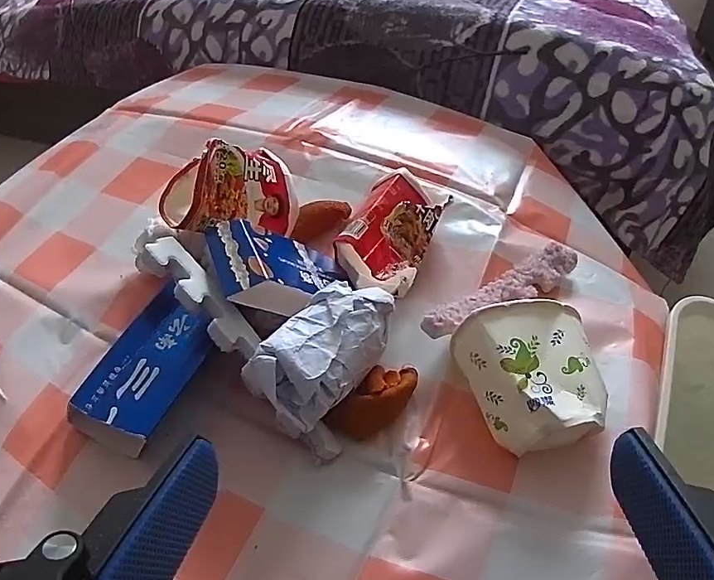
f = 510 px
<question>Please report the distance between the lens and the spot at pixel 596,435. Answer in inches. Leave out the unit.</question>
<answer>10.2</answer>
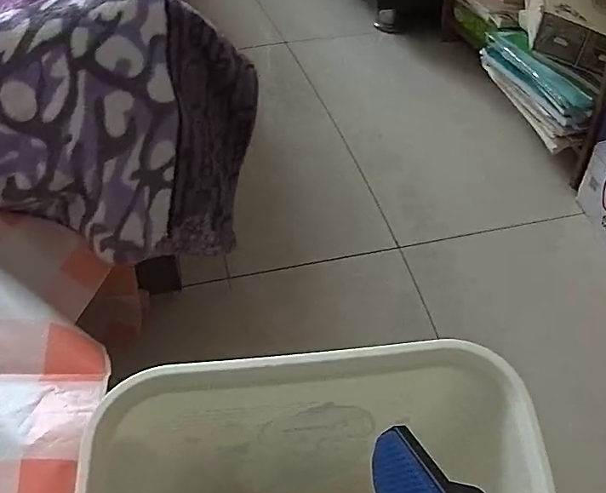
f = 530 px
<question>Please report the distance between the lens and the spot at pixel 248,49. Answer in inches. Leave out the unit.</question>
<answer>41.0</answer>
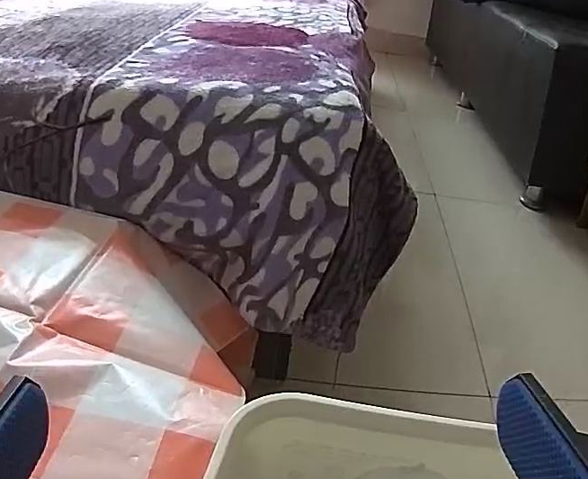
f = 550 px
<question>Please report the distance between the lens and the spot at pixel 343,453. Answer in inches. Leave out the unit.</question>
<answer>13.4</answer>
